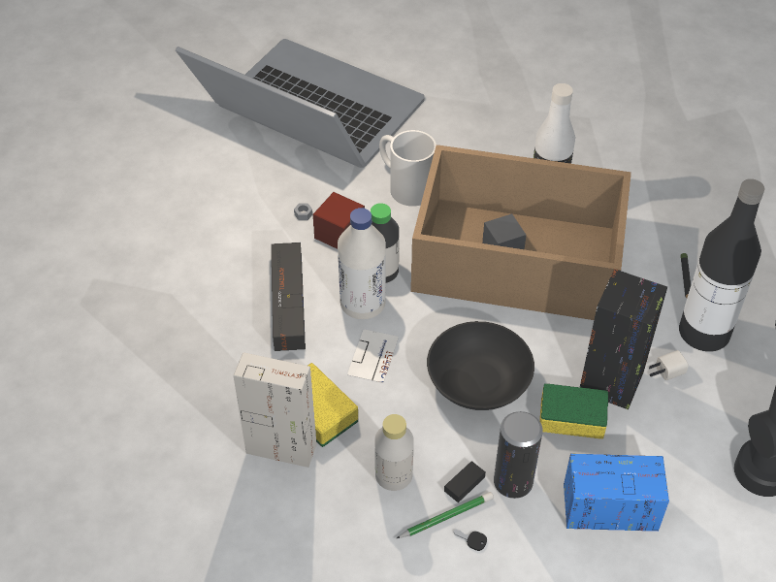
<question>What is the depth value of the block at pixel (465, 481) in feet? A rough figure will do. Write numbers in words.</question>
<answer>five feet</answer>
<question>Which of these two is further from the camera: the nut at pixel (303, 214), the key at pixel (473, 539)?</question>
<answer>the nut</answer>
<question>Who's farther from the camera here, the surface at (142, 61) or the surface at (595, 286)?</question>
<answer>the surface at (142, 61)</answer>
